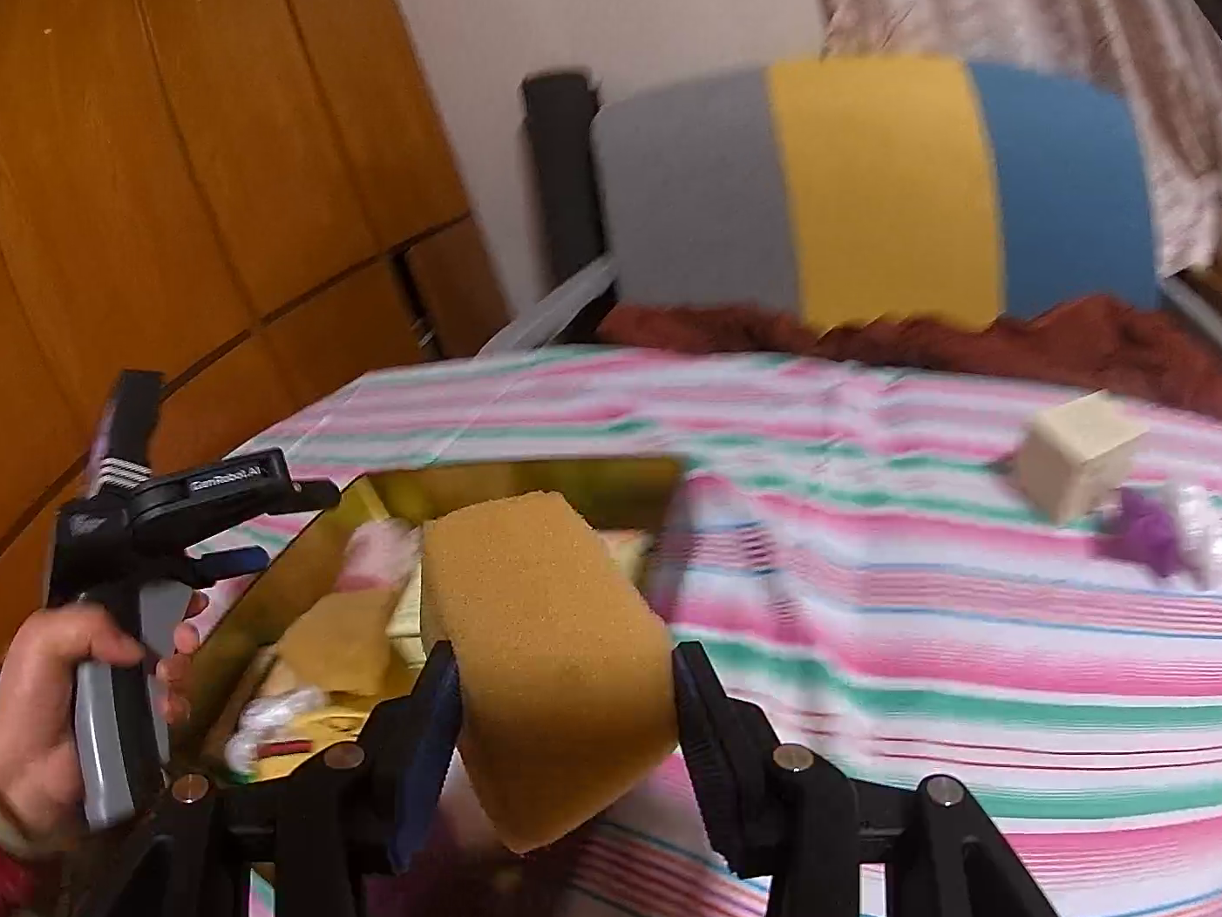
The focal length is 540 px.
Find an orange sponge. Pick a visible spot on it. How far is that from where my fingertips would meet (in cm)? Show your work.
Where the fingertips would meet: at (569, 658), depth: about 12.9 cm
Orange sponge: at (560, 648), depth: about 10.8 cm
Ahead = object depth - fingertip depth = 10.8 - 12.9 = -2.1 cm
Right of the fingertips: about -0.2 cm
Down from the fingertips: about -0.8 cm
Total distance = sqrt(ahead^2 + right^2 + down^2) = sqrt((-2.1)^2 + (-0.2)^2 + (-0.8)^2) = 2.3 cm
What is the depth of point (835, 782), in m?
0.065
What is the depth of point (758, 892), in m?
0.148
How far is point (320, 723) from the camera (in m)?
0.223
